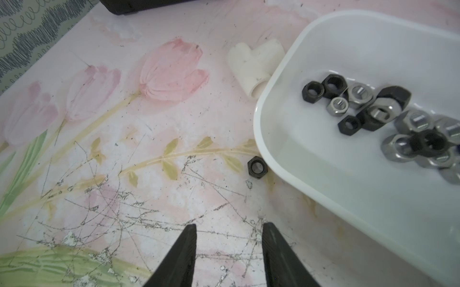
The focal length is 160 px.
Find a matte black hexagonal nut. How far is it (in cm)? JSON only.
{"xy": [348, 124], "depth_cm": 18.1}
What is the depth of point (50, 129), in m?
0.243
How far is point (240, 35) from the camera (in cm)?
24.6
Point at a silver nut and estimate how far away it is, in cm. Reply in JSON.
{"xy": [395, 146], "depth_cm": 16.5}
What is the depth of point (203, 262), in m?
0.164
